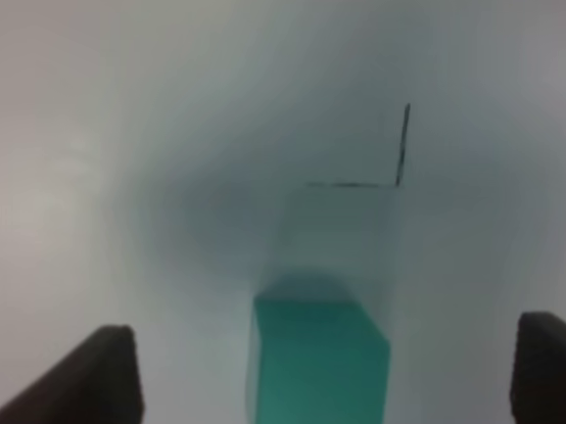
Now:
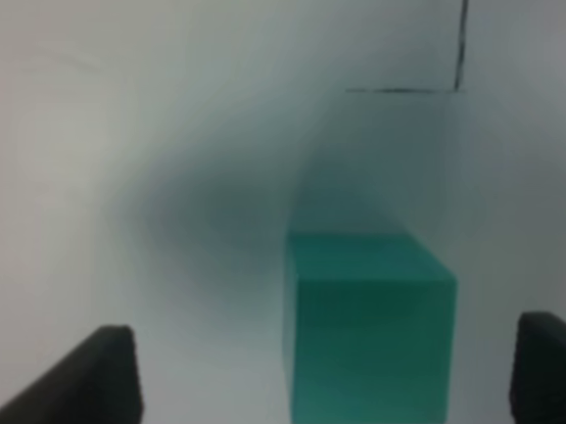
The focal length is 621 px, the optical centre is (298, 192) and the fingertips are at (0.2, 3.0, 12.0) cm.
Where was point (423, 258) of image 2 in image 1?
[365, 325]
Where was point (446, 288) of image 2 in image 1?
[382, 351]
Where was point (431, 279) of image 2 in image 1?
[370, 343]
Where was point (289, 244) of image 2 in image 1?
[255, 308]
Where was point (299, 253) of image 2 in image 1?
[264, 318]
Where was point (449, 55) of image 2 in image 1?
[391, 158]
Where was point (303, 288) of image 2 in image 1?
[267, 350]
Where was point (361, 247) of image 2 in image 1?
[315, 313]
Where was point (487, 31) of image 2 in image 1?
[423, 140]
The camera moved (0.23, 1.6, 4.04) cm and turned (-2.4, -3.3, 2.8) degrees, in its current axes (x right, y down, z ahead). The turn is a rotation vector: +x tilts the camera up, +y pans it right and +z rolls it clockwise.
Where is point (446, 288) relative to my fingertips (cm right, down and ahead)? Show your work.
Same point in image 1: (382, 351)
Lens distortion: small
Corrected for the turn = (382, 351) rotated by (2.4, 3.3, -2.8) degrees = (425, 320)
Shift in y = 320 - 288 = 32 px
Pixels from centre = 320 - 192 = 128 px
Depth = (focal length * move down - pixels from centre * move ahead) / shift = (621 * 1.6 - 128 * 4.04) / 32 = (993.6 - 517.12) / 32 = 476.48 / 32 = 14.9 cm
Right of the camera = (x - centre x) * depth / focal length = (446 - 298) * 14.9 / 621 = 3.6 cm
Down from the camera = (y - centre y) * depth / focal length = (288 - 192) * 14.9 / 621 = 2.3 cm
Offset = (right, down, depth) - fingertips = (3.6, 2.3, 14.9) - (0.2, 3.0, 12.0) = (3.4, -0.7, 2.9) cm
Between the fingers? no
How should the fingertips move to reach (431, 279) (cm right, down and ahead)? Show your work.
Same point in image 1: (370, 343)
Lens distortion: small
Corrected for the turn = (370, 343) rotated by (2.4, 3.3, -2.8) degrees = (412, 312)
Shift in y = 312 - 279 = 33 px
Pixels from centre = 312 - 192 = 120 px
Depth = (focal length * move down - pixels from centre * move ahead) / shift = (621 * 1.6 - 120 * 4.04) / 33 = (993.6 - 484.8) / 33 = 508.8 / 33 = 15.4 cm
Right of the camera = (x - centre x) * depth / focal length = (431 - 298) * 15.4 / 621 = 3.3 cm
Down from the camera = (y - centre y) * depth / focal length = (279 - 192) * 15.4 / 621 = 2.2 cm
Offset = (right, down, depth) - fingertips = (3.3, 2.2, 15.4) - (0.2, 3.0, 12.0) = (3.1, -0.8, 3.4) cm
Between the fingers? no
